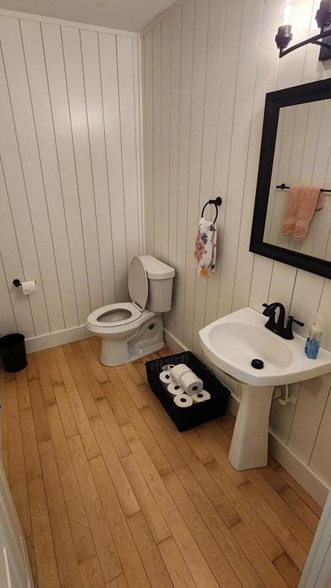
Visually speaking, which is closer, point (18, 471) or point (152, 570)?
point (152, 570)

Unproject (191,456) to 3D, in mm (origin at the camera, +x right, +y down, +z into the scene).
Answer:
(144, 916, 1812)

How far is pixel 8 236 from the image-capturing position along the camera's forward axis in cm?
225

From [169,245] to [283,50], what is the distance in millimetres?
1413

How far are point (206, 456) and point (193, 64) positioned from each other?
2241 millimetres

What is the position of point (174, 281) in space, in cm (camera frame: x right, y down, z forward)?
(7, -10, 245)

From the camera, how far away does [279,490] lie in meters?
1.65

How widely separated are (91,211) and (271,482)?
2177 millimetres

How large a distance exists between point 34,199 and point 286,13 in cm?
185

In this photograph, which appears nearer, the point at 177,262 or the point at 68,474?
the point at 68,474

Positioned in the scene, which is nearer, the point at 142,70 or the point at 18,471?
the point at 18,471

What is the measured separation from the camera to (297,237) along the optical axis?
1.41 metres

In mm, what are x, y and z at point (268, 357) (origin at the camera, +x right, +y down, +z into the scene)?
(505, 310, 1568)

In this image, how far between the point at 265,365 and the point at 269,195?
795mm

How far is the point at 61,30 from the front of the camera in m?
1.96

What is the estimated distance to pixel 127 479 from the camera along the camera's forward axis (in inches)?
66.1

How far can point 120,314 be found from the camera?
8.71ft

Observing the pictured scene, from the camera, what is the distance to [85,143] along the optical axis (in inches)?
90.3

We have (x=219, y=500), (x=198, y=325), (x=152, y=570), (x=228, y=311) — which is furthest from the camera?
(x=198, y=325)

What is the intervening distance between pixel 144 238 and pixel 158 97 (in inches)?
43.9

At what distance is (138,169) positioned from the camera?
2.55 meters

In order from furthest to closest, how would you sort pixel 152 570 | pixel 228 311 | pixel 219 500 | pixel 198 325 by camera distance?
pixel 198 325 → pixel 228 311 → pixel 219 500 → pixel 152 570

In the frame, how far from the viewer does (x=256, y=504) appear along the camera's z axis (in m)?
1.59
